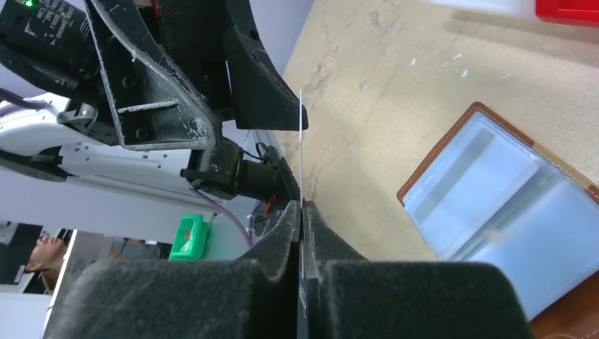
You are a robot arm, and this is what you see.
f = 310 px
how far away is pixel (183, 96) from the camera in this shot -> about 144mm
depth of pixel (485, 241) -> about 194mm
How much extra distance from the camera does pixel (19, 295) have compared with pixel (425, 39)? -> about 1787mm
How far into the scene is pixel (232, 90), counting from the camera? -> about 202mm
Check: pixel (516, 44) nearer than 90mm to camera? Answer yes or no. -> no
